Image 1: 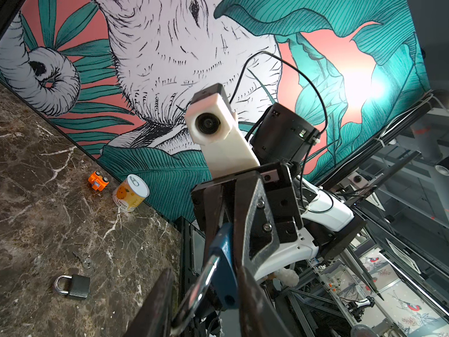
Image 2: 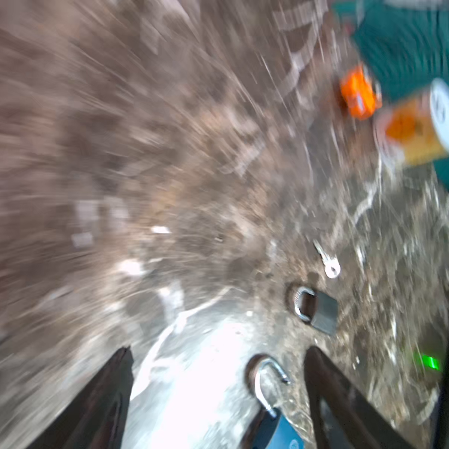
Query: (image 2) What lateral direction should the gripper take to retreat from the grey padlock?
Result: left
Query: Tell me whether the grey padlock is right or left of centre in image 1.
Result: left
